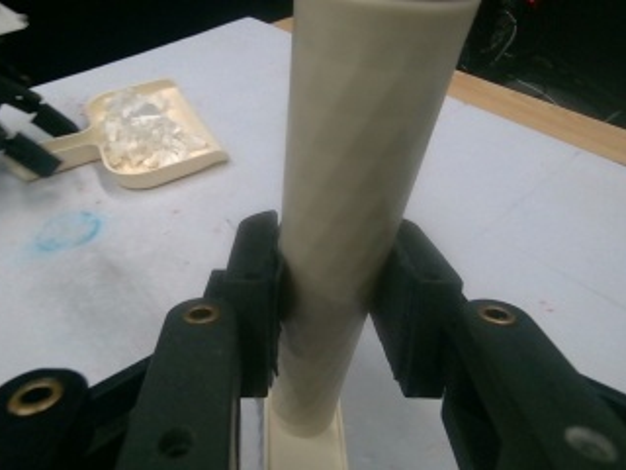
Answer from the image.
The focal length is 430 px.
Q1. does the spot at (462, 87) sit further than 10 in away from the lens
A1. yes

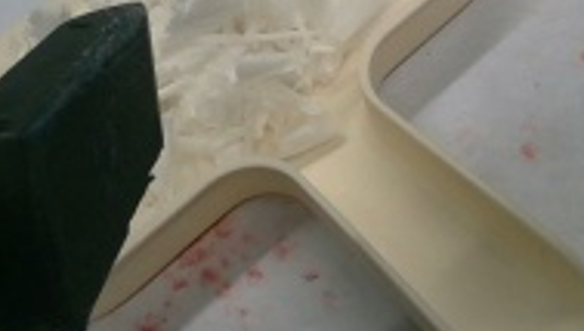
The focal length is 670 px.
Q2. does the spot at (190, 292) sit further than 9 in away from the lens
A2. no

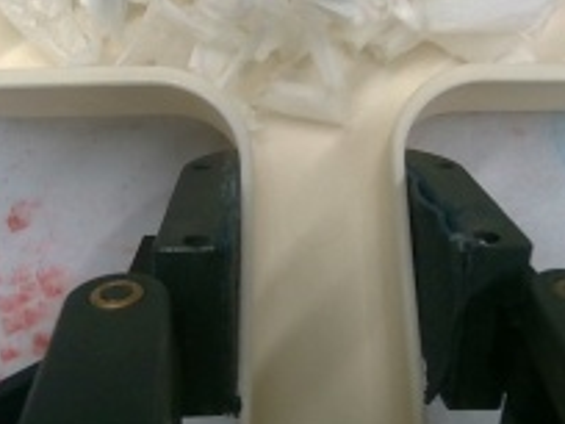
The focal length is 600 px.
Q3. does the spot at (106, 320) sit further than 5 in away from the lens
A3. no

